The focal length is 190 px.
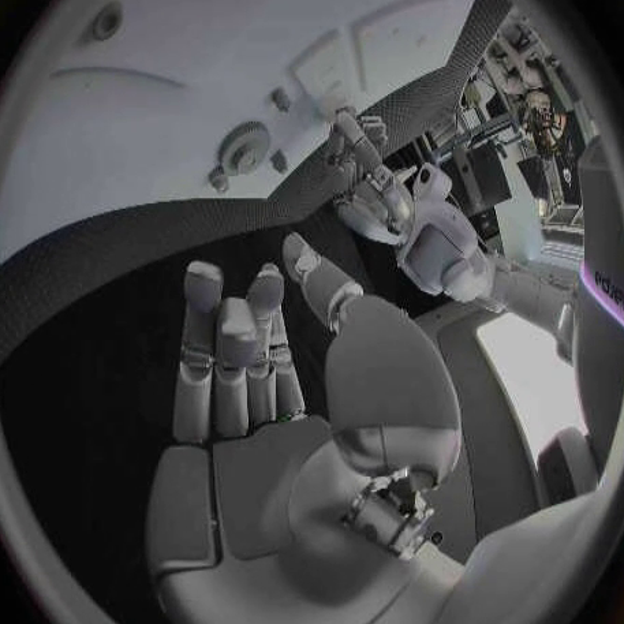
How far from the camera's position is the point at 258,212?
0.390m

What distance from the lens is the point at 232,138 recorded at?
138 millimetres

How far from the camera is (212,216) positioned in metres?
0.263

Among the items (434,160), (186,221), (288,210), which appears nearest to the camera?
(186,221)

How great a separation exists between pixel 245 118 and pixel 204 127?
0.041m

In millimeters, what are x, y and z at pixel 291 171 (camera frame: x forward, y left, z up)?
(299, 36, 206)

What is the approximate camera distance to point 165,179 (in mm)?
126

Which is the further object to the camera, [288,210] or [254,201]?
[288,210]

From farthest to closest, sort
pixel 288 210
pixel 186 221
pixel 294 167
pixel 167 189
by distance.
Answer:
1. pixel 288 210
2. pixel 294 167
3. pixel 186 221
4. pixel 167 189

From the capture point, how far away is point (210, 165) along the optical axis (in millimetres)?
158

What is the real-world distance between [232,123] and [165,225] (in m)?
0.142

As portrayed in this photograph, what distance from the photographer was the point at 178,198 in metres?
0.161

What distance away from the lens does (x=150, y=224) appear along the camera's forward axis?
16.0cm

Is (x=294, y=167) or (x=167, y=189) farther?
(x=294, y=167)

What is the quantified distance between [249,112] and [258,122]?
20 mm

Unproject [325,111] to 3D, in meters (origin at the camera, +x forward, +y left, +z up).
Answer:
(0.180, -0.019, 0.203)

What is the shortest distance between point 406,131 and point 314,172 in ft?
0.985

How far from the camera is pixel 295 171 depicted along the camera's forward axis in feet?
1.036

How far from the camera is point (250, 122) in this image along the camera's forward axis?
0.458 ft

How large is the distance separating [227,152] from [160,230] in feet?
0.422

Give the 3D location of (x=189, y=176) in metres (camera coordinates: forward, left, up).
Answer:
(0.148, 0.128, 0.115)

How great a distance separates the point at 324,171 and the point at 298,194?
87mm

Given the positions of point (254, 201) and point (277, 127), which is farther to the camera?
point (254, 201)
